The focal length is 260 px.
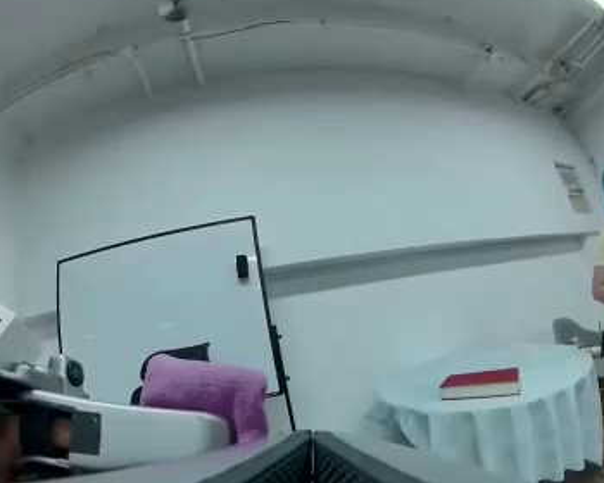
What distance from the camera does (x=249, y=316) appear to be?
3.756ft

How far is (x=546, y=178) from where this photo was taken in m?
1.871

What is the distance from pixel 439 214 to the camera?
1.585 meters

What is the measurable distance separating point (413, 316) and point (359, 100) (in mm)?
1620

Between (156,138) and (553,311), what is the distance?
128.80 inches

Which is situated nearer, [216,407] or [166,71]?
[216,407]

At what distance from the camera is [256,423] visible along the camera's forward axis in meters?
0.112

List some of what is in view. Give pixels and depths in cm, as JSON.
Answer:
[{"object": "red book", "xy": [480, 383], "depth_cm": 67.5}]

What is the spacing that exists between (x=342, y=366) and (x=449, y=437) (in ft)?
2.623

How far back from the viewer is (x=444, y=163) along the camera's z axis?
1758mm

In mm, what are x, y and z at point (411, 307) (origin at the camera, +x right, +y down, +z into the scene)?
(682, 397, 1494)

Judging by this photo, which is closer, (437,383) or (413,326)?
(437,383)

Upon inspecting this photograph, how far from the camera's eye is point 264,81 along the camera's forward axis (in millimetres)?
1934

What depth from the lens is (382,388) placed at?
1045mm

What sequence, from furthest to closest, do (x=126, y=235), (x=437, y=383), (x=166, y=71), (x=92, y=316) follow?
(x=166, y=71), (x=126, y=235), (x=92, y=316), (x=437, y=383)

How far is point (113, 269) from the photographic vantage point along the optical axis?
3.899 feet

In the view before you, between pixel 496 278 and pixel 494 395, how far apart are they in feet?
4.252

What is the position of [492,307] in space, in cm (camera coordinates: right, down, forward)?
(134.5, 41.8, 152.8)
